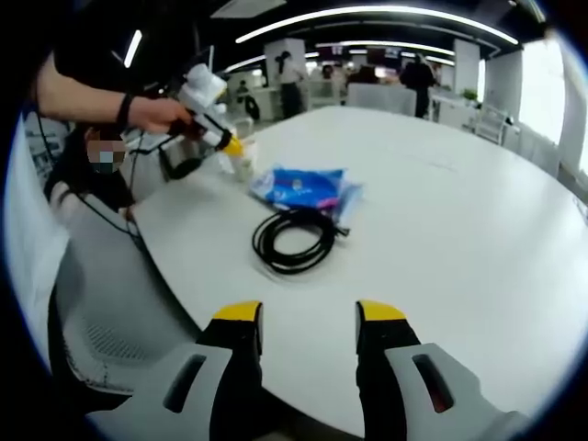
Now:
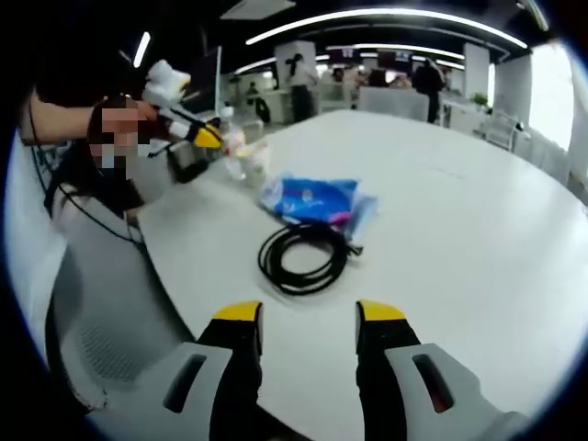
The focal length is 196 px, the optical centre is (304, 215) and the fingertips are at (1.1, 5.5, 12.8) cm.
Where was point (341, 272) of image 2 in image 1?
[329, 251]
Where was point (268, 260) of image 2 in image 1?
[261, 243]
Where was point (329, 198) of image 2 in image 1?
[317, 187]
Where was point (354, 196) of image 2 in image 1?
[340, 183]
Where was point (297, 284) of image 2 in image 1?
[288, 263]
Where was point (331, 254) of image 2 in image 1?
[319, 236]
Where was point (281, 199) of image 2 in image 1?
[272, 188]
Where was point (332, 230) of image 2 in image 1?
[320, 214]
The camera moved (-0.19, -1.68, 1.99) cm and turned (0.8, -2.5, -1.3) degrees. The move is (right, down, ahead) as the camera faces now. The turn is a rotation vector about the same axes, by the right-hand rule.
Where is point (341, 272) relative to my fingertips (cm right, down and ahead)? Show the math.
In image 1: (329, 251)
Lens distortion: too large to triangulate
Estimated depth ~ 21.4 cm
Right of the camera ~ 4.2 cm
Down from the camera ~ 6.5 cm
From the fingertips = (right, down, depth) - fingertips = (4.2, 6.5, 21.4) - (1.1, 5.5, 12.8) = (3.1, 1.0, 8.6) cm
Between the fingers? no
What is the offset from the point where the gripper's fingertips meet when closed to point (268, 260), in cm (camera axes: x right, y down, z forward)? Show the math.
In image 1: (261, 243)
Lens distortion: too large to triangulate
Estimated depth ~ 25.3 cm
Right of the camera ~ -4.7 cm
Down from the camera ~ 6.0 cm
From the fingertips = (right, down, depth) - fingertips = (-4.7, 6.0, 25.3) - (1.1, 5.5, 12.8) = (-5.8, 0.5, 12.5) cm
Between the fingers? no
